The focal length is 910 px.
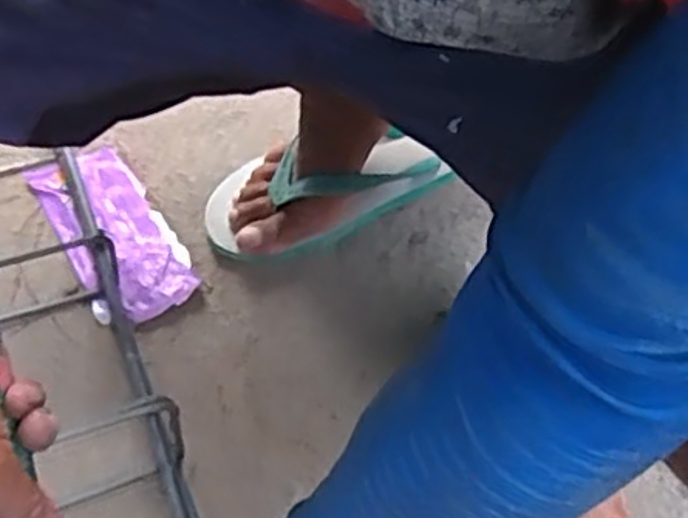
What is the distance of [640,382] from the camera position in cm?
25.1

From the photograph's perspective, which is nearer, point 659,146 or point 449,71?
point 659,146

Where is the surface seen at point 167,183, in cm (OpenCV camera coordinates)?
(-15.9, -6.8, 82.1)

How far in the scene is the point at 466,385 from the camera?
291mm

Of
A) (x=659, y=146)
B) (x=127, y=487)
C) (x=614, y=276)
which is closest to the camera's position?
(x=659, y=146)

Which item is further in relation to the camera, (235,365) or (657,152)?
(235,365)

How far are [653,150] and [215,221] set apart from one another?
0.582 m

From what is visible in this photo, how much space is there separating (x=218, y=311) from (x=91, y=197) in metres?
0.172

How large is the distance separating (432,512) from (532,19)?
0.548 feet

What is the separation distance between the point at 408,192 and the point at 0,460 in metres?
0.465

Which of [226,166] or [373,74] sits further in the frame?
[226,166]

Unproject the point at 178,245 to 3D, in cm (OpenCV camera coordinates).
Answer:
(-14.0, -1.2, 77.2)

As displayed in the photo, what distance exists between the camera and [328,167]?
73.9 cm

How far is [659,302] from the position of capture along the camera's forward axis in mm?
236

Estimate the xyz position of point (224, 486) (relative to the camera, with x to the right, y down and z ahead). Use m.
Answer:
(-0.084, 0.161, 0.643)

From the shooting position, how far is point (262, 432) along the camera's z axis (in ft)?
2.189

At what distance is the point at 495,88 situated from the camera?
395 mm

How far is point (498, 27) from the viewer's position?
0.308 m

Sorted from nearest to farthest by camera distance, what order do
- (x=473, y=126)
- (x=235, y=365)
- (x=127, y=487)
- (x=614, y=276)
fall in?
(x=614, y=276) < (x=473, y=126) < (x=127, y=487) < (x=235, y=365)

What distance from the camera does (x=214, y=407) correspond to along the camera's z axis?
0.679 metres

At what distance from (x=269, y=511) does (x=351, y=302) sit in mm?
182

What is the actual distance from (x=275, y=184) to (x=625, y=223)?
1.776ft

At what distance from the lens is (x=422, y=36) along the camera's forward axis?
33.0cm
